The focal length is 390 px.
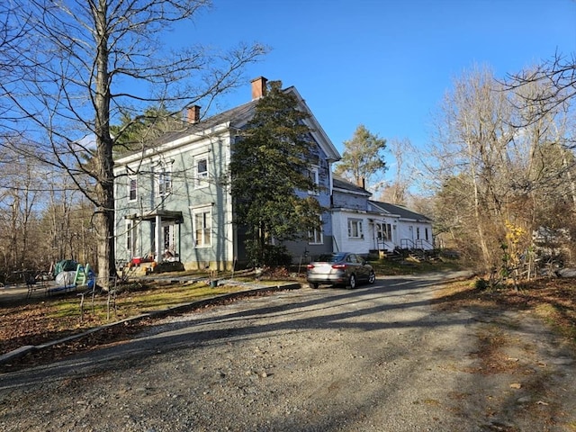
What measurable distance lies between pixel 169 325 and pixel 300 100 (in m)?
19.1

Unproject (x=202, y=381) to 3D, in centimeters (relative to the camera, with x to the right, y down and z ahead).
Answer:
(-109, 211, 496)

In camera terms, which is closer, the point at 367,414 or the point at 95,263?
the point at 367,414

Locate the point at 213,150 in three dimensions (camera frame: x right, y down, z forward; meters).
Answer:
(-4.16, -3.66, 21.77)

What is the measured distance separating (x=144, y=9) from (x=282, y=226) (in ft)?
33.0

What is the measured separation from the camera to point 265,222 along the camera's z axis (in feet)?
61.3

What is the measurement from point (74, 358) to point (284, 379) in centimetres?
360

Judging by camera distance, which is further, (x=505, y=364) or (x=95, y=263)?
(x=95, y=263)

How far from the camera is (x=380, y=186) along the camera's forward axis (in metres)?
56.2

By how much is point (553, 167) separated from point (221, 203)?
1493cm

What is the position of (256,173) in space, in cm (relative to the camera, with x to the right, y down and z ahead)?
(-153, -204, 1855)

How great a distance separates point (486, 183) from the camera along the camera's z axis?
603 inches

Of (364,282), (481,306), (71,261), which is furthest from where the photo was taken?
(71,261)

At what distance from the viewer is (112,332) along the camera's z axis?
8.03 meters

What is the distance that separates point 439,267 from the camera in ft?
90.0

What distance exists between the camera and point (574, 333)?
23.2ft

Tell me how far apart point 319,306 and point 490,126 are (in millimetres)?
10721

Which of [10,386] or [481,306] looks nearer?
[10,386]

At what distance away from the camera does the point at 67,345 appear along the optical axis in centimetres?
707

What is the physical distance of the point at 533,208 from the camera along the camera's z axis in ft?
39.9

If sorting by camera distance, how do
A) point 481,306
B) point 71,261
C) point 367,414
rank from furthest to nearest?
point 71,261, point 481,306, point 367,414

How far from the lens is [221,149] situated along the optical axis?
2131 centimetres

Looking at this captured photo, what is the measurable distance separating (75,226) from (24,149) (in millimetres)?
26758
